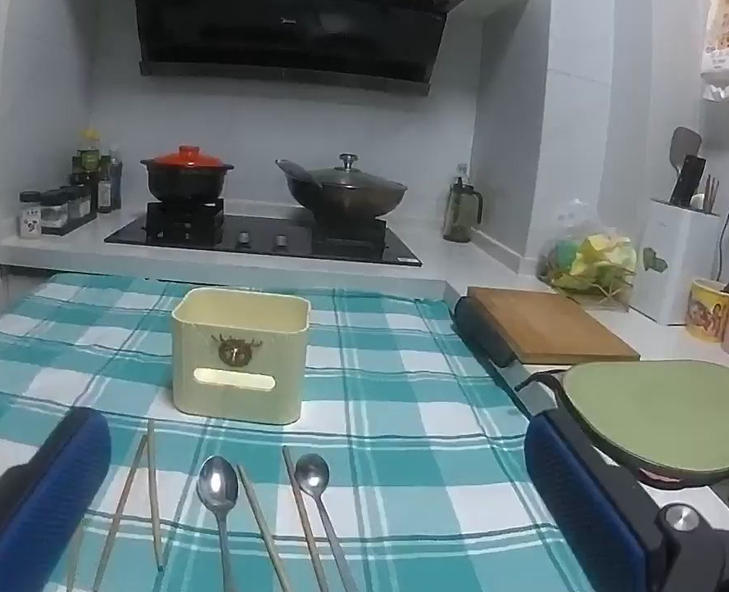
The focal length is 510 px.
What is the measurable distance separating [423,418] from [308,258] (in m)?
0.574

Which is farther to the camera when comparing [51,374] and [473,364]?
[473,364]

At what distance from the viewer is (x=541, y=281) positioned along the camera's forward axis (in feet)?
3.782

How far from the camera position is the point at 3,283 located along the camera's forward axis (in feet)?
3.101

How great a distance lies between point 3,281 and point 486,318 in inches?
40.94

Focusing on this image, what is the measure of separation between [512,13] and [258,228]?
94.7 centimetres

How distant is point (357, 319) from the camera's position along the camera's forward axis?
0.953 m

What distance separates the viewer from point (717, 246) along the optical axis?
2.900ft

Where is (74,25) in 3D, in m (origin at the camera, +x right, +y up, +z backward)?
(-0.814, 0.765, -1.103)

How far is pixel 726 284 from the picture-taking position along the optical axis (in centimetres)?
85.3

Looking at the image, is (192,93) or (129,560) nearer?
(129,560)

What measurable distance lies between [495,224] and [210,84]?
95.2 cm

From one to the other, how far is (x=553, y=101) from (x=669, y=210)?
1.253ft

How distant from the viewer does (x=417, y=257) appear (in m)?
1.244

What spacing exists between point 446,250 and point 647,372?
763 mm

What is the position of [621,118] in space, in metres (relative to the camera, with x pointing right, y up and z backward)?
(0.632, 0.413, -1.051)

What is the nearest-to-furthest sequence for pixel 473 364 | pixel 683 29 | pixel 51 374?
pixel 51 374 → pixel 473 364 → pixel 683 29

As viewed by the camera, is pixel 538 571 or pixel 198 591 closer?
pixel 198 591

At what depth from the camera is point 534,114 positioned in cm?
112.7

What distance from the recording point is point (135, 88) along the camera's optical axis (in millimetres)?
1367

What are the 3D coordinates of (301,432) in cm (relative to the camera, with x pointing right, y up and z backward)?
(-7.2, -16.3, -57.9)

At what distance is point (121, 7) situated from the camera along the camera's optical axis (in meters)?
1.271

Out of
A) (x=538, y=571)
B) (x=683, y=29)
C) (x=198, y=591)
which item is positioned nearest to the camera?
(x=198, y=591)
